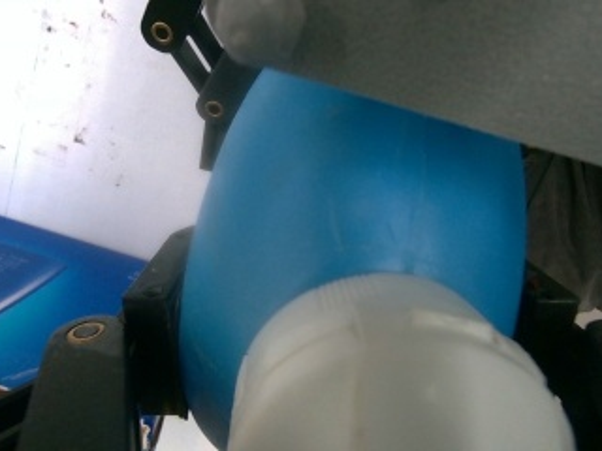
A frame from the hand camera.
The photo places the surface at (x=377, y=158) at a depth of seven centimetres.
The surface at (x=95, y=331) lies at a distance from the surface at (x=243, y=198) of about four centimetres.
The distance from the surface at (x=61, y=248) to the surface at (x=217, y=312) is twenty-eight centimetres.
